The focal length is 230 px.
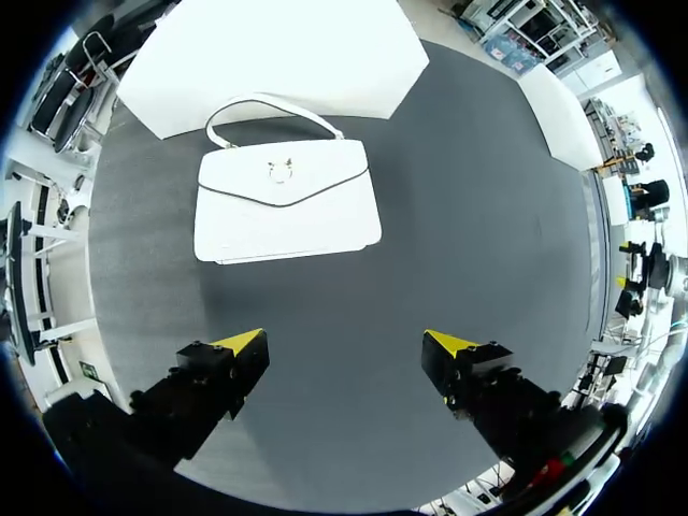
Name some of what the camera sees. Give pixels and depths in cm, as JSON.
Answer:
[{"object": "white handbag", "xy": [285, 204], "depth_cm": 21.9}]

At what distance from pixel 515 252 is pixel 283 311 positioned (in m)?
0.44

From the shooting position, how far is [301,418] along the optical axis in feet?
0.91

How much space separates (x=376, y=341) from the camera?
30.3 centimetres

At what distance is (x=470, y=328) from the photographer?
1.105ft

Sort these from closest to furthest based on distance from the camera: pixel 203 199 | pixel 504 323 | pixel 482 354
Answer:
pixel 482 354, pixel 203 199, pixel 504 323

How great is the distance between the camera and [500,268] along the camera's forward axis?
0.36 m

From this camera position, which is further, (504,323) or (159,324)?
(504,323)

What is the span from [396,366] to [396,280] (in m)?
0.13

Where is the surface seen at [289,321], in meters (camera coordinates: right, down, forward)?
(-0.070, 0.086, 0.282)

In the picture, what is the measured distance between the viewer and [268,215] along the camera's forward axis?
21.8cm

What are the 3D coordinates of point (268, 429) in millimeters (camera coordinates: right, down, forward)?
(-118, 271, 265)

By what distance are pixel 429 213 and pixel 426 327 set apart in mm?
174

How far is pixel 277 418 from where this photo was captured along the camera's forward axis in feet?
0.89

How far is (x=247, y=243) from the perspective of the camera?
0.21m

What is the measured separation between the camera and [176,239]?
0.26 metres

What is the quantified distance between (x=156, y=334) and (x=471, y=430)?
2.105ft

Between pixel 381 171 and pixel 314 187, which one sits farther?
pixel 381 171
